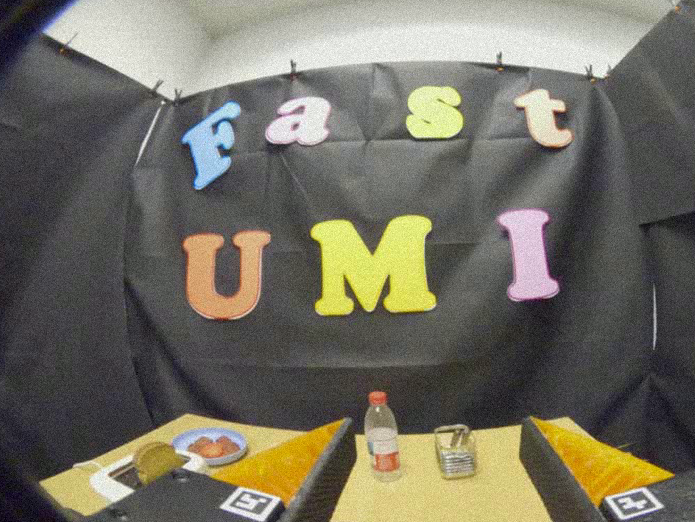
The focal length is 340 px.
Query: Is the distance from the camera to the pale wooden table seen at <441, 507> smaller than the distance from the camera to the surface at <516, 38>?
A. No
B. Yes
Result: B
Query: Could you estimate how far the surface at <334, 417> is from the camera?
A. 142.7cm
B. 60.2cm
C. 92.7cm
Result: C
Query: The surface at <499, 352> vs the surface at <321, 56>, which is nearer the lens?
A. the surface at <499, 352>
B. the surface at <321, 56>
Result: A
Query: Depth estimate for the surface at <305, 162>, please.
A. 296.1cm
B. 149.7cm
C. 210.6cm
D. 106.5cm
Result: D
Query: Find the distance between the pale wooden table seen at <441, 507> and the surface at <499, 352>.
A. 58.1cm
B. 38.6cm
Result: A
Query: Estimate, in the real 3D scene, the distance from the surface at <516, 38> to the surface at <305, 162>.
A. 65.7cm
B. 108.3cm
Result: B
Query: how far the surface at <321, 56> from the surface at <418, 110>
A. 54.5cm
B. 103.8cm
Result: A
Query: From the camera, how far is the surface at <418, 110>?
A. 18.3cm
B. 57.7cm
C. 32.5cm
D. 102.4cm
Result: D
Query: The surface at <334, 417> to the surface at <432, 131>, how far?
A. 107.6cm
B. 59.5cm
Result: A
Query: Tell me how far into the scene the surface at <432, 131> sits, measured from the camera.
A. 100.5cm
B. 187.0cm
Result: A
